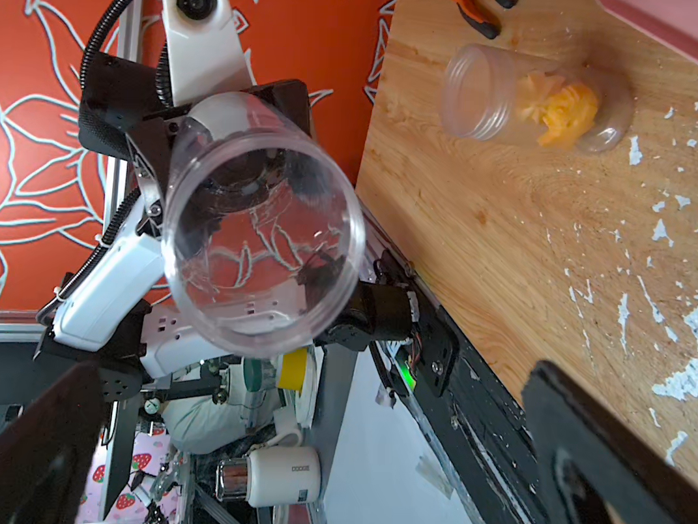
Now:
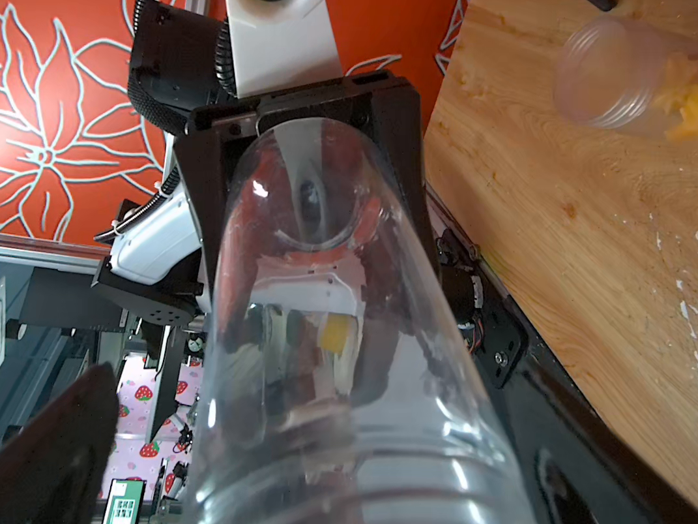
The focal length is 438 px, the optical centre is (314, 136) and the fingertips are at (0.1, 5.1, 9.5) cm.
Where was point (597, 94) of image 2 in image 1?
[472, 111]
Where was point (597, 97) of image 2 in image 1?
[471, 113]
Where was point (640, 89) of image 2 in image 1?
[500, 103]
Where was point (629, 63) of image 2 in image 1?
[490, 82]
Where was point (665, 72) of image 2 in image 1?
[525, 87]
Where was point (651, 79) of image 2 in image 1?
[508, 95]
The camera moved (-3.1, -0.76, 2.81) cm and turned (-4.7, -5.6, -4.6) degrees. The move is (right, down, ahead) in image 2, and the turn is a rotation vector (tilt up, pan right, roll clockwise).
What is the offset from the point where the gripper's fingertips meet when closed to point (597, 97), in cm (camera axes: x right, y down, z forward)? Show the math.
Match in image 1: (471, 113)
Lens distortion: small
Corrected for the turn = (471, 113) rotated by (4.7, 5.6, 4.6) degrees = (525, 90)
Disparity in x = 525 - 597 = -72 px
Pixels from centre = 525 - 314 = 211 px
Depth = (focal length · move right - pixels from centre · move ahead) / disparity = (438 · (-3.1) - 211 · 2.81) / (-72) = (-1357.8 - 592.91) / (-72) = -1950.71 / (-72) = 27.1 cm
Right of the camera ≈ 17.5 cm
Down from the camera ≈ -2.2 cm
From the fingertips = (right, down, depth) - fingertips = (17.5, -2.2, 27.1) - (0.1, 5.1, 9.5) = (17.4, -7.3, 17.6) cm
If I closed now, would that point be between the fingertips? no
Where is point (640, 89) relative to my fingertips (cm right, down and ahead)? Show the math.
Match in image 1: (500, 103)
Lens distortion: small
Corrected for the turn = (500, 103) rotated by (4.7, 5.6, 4.6) degrees = (558, 82)
Disparity in x = 558 - 640 = -82 px
Pixels from centre = 558 - 314 = 244 px
Depth = (focal length · move right - pixels from centre · move ahead) / disparity = (438 · (-3.1) - 244 · 2.81) / (-82) = (-1357.8 - 685.64) / (-82) = -2043.44 / (-82) = 24.9 cm
Right of the camera ≈ 18.6 cm
Down from the camera ≈ -2.5 cm
From the fingertips = (right, down, depth) - fingertips = (18.6, -2.5, 24.9) - (0.1, 5.1, 9.5) = (18.5, -7.6, 15.4) cm
If I closed now, would that point be between the fingertips? no
